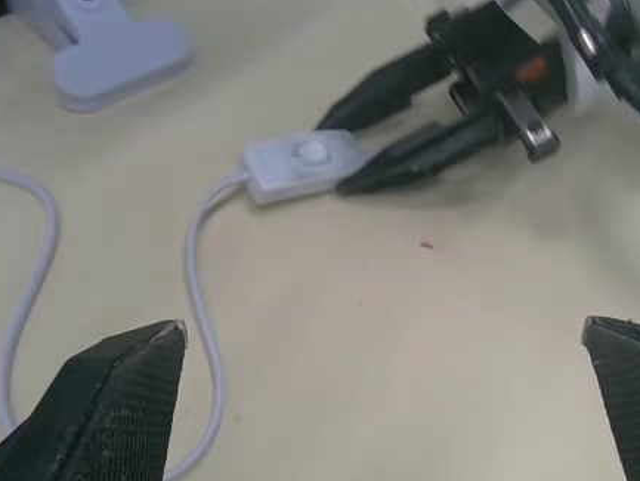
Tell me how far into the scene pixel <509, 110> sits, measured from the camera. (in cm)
About 24.2 cm
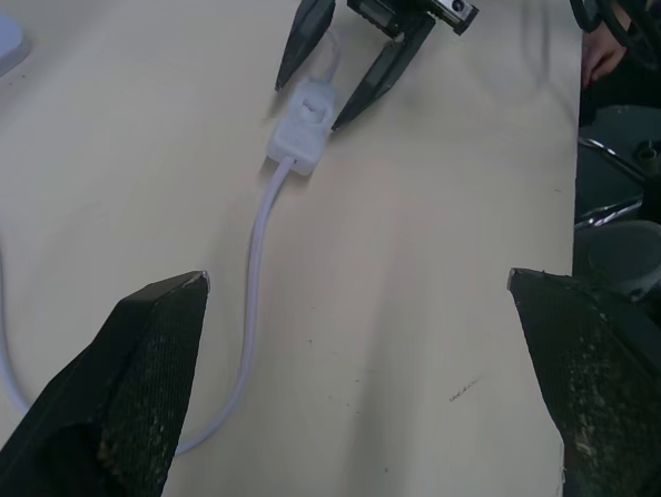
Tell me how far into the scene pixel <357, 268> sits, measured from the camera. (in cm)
About 20.5 cm
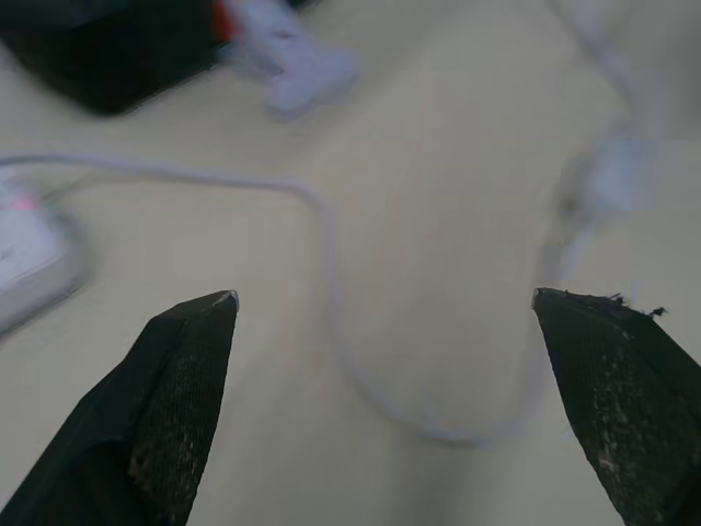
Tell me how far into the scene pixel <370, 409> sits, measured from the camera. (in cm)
About 16.6 cm
